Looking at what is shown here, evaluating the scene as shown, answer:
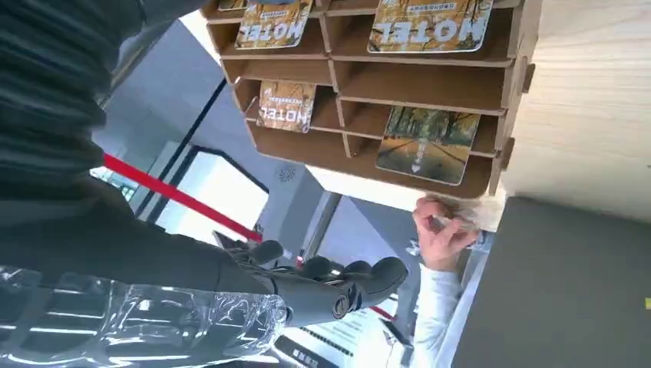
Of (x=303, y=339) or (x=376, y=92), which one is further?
(x=303, y=339)

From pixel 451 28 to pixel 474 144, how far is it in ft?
0.225

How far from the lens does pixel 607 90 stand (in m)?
0.249

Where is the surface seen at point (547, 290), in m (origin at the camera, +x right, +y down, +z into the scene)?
(0.237, 0.112, 0.352)

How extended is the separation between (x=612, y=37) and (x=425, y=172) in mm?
156

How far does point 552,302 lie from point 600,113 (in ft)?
0.644

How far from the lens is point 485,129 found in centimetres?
19.0

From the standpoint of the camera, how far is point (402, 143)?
0.206 m

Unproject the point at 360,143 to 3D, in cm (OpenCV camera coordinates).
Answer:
(2.6, -3.2, 24.8)

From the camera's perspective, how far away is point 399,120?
0.690 ft

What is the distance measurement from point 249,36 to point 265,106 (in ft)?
0.216

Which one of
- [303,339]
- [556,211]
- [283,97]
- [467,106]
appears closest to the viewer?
[467,106]

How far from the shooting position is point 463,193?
0.202 meters

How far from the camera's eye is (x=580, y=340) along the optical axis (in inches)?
12.47

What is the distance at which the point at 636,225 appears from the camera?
1.223 feet

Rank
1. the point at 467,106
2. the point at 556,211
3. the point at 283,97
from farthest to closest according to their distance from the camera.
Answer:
the point at 556,211 > the point at 283,97 > the point at 467,106

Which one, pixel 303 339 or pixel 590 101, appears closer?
pixel 590 101

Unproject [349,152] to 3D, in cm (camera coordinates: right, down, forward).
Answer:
(1.7, -2.4, 24.3)

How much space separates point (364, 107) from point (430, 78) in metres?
0.055

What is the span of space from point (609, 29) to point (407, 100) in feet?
0.476

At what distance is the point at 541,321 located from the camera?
33.6 cm

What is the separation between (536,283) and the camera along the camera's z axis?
36.0cm
